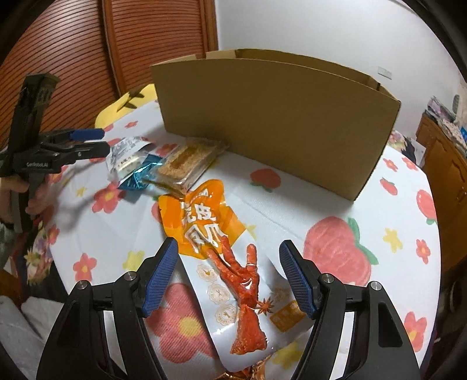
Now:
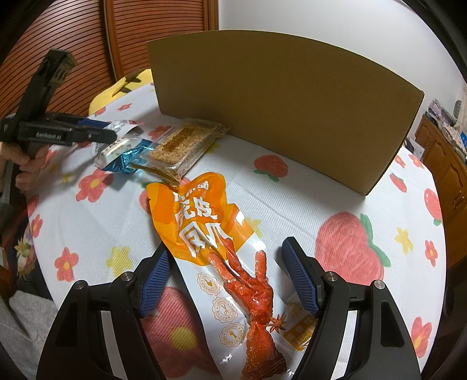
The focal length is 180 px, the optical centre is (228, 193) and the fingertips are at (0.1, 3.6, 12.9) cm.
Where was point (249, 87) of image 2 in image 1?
[243, 109]
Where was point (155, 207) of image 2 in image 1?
[165, 215]
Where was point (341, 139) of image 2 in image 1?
[326, 152]
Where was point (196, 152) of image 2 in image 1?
[199, 168]
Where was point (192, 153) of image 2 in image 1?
[195, 169]
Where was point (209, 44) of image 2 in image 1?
[209, 70]
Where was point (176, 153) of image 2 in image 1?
[182, 170]
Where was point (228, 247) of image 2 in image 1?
[224, 243]
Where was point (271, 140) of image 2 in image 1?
[265, 155]
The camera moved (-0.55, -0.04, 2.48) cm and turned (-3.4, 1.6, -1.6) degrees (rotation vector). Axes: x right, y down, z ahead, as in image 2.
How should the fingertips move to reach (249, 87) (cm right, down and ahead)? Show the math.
Same point in image 1: (243, 109)
Lens distortion: too large to triangulate
Depth ≈ 14.4 cm
Right of the camera ≈ 2.0 cm
Down from the camera ≈ -9.8 cm
From the fingertips = (right, down, depth) - fingertips = (2.0, -9.8, 14.4) - (0.1, 3.6, 12.9) = (1.9, -13.4, 1.5) cm
Between the fingers? no
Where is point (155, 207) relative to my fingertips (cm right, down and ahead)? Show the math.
Same point in image 1: (165, 215)
Lens distortion: small
Without the rotation = (165, 215) rotated by (3.4, -1.6, 1.6) degrees = (159, 203)
Shift in x = 159 - 155 = 4 px, too small to triangulate
Depth ≈ 12.3 cm
Right of the camera ≈ -5.3 cm
Down from the camera ≈ 1.0 cm
From the fingertips = (right, down, depth) - fingertips = (-5.3, 1.0, 12.3) - (0.1, 3.6, 12.9) = (-5.4, -2.6, -0.6) cm
Between the fingers? no
